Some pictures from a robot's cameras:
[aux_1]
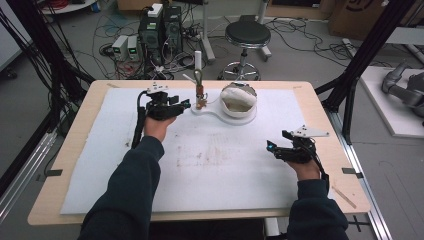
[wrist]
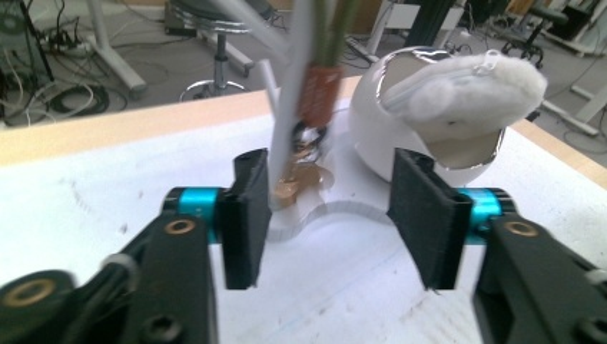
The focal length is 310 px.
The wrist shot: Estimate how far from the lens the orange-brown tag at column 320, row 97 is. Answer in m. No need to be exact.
Approx. 0.17 m.

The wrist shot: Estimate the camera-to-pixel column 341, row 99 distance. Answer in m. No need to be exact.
Approx. 0.40 m.

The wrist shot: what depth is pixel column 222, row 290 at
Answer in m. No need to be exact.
Approx. 0.20 m.

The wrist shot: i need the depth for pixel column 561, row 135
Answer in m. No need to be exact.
Approx. 2.07 m.

